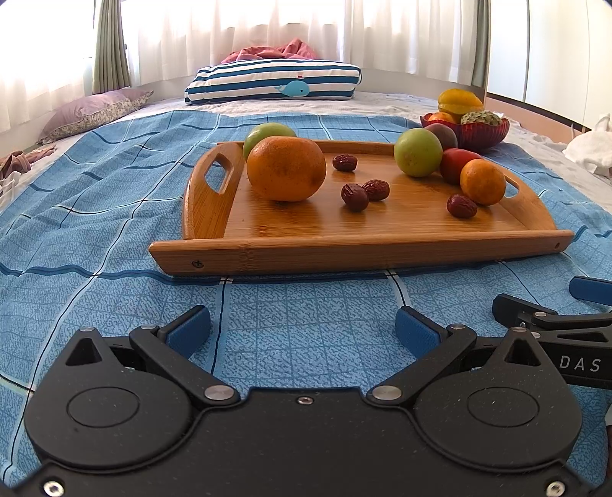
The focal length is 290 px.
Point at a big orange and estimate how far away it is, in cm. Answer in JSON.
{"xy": [285, 168], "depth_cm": 21.3}
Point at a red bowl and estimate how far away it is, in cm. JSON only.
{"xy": [474, 137], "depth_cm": 47.8}
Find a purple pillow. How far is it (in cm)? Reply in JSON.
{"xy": [83, 114], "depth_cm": 82.1}
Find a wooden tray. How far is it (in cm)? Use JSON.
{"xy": [287, 244], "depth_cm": 16.9}
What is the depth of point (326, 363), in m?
0.13
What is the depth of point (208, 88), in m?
0.97
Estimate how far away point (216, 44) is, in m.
1.26
